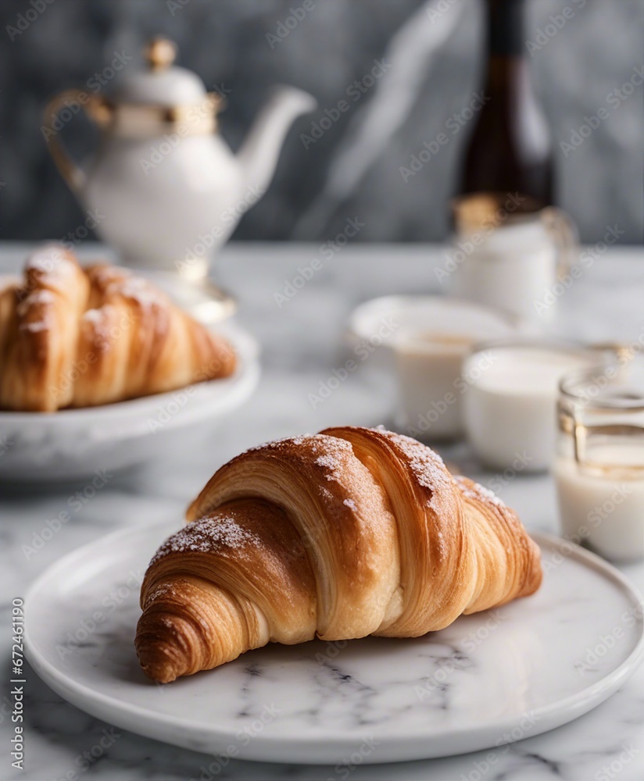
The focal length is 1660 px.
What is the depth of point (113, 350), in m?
0.895
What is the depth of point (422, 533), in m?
0.720
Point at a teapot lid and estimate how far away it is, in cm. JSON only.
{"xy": [158, 98], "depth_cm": 117.6}
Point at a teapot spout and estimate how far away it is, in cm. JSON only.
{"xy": [271, 134], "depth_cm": 122.8}
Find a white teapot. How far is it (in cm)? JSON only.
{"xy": [169, 162], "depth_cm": 118.0}
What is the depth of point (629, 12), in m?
1.436
